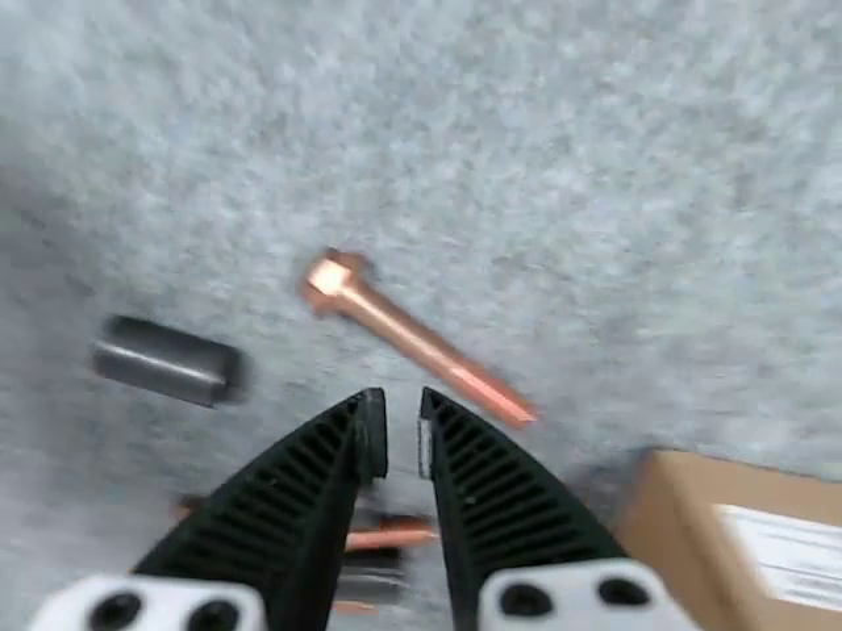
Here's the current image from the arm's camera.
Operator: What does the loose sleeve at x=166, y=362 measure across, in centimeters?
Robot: 1.7 cm
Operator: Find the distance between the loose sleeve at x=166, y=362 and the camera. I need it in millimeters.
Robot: 156 mm
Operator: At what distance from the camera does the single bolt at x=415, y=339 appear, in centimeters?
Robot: 15.3 cm
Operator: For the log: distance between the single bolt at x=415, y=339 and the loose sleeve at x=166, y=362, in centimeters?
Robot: 6.5 cm
